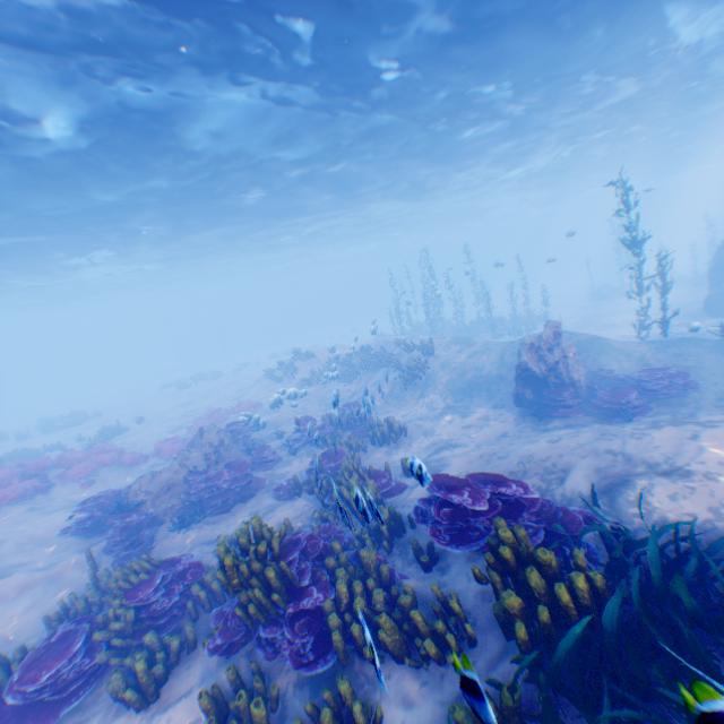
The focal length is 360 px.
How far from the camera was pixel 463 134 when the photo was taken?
20.2 meters

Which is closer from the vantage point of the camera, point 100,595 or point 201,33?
point 100,595

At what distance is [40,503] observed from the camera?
1252 centimetres

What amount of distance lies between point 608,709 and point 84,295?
58.9m

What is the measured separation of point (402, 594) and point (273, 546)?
2116 mm

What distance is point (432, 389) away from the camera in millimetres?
16734

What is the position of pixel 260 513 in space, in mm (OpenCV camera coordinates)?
(-2808, 4188, 10039)

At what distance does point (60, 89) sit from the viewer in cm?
1039

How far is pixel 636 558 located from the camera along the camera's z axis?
4371 mm

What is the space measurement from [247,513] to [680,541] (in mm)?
9407

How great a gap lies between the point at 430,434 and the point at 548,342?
5103 mm

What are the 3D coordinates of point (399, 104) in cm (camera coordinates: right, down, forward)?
(162, -1098, 1544)

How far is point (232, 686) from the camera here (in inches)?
192

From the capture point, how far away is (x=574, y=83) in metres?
17.0

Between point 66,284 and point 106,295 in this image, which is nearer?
point 66,284

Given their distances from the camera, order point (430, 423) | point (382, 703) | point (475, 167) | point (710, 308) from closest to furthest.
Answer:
point (382, 703), point (430, 423), point (710, 308), point (475, 167)

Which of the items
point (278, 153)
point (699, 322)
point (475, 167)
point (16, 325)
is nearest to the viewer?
point (278, 153)

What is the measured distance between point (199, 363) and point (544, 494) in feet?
203

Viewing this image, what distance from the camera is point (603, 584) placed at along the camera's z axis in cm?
390

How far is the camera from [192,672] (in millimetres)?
5699

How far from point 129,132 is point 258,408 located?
14189mm

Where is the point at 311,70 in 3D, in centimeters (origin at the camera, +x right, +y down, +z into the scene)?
(-166, -962, 1196)

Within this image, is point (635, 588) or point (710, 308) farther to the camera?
point (710, 308)
